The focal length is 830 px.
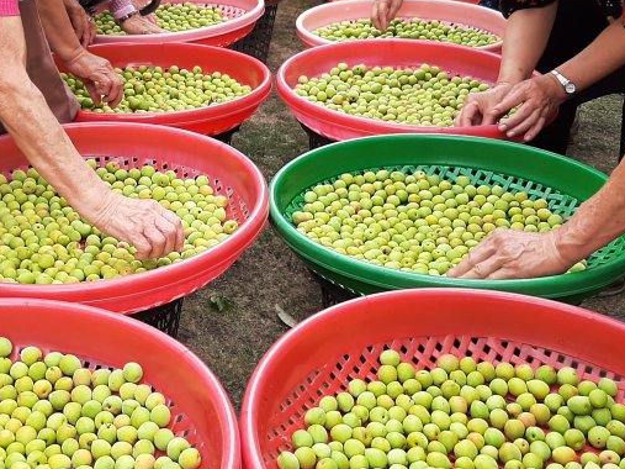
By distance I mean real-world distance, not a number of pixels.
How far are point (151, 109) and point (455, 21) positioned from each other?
1627 millimetres

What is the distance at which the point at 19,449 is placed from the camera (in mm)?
1533

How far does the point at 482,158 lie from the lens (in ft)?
8.64

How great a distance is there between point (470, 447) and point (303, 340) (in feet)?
1.22

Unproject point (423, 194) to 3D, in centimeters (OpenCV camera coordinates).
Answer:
(32, -12, 248)

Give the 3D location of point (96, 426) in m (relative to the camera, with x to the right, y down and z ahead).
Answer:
(-0.42, 0.37, 1.61)

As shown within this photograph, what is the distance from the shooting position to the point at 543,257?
6.19 feet

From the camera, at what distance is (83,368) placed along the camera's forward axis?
5.63 feet

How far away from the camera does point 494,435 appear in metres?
1.72

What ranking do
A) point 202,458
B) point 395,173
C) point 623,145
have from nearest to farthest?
1. point 202,458
2. point 395,173
3. point 623,145

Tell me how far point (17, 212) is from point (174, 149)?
524 mm

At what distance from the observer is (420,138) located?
258 cm

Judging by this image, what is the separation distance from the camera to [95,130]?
8.06 feet

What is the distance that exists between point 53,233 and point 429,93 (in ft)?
4.96

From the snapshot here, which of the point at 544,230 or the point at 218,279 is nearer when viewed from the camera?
the point at 544,230

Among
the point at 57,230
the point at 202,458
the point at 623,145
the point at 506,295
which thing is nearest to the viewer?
the point at 202,458

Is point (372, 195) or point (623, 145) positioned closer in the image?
point (372, 195)

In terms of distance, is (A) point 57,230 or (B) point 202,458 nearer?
(B) point 202,458

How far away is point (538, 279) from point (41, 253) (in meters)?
1.17

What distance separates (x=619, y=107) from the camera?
14.9 feet

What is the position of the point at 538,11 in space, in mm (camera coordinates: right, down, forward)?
(757, -755, 2835)

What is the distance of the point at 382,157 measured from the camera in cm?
261

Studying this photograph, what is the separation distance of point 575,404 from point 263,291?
1278 mm
